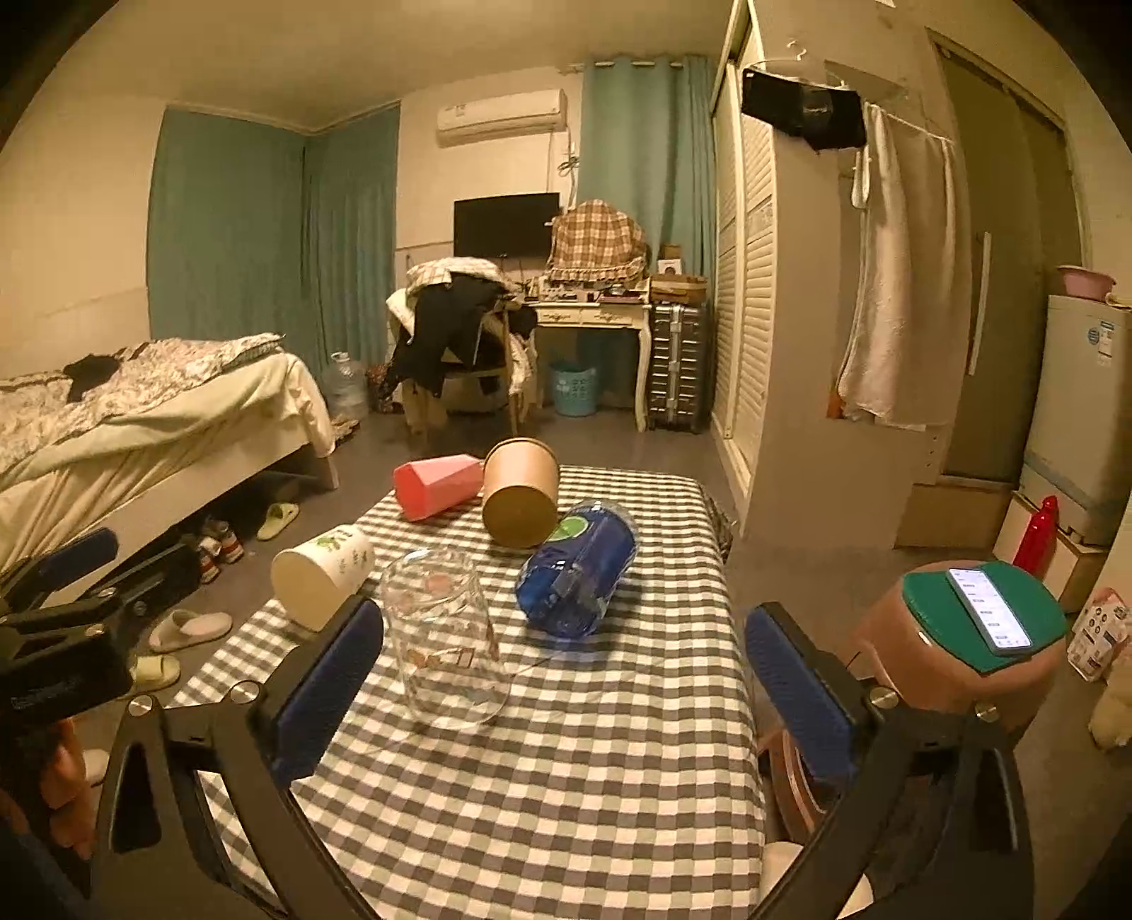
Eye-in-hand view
What's nearer the camera in this picture, the checked table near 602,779 or the red faceted cup near 437,485?
The checked table.
The brown paper cup near 521,492 and the blue cup near 577,570: which is further from the camera?
The brown paper cup.
I'm curious how wide the blue cup near 577,570 is.
63 mm.
